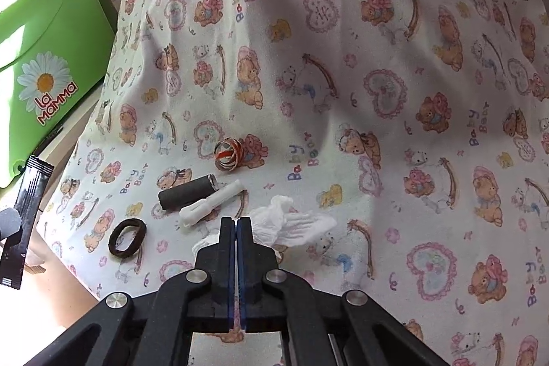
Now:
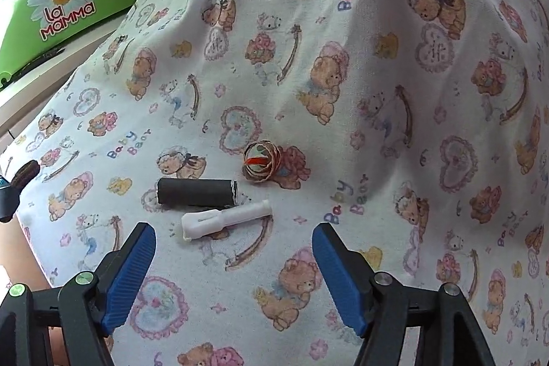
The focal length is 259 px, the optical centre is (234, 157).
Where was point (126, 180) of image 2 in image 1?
[137, 204]
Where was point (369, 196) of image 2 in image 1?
[318, 148]
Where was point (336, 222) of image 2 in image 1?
[298, 178]
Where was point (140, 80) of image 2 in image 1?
[128, 130]
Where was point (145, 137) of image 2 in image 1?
[144, 170]
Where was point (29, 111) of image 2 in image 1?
[51, 184]
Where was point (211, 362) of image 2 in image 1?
hidden
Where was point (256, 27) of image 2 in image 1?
[194, 59]
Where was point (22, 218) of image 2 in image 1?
[65, 260]
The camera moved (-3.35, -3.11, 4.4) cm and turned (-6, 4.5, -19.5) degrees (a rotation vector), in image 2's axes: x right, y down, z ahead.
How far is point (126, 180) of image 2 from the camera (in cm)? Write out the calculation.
In image 1: (137, 204)
Lens distortion: too large to triangulate
Depth by eye ≈ 17.4 cm
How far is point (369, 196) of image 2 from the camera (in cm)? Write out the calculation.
In image 1: (318, 148)
Lens distortion: too large to triangulate
Depth by eye ≈ 14.3 cm
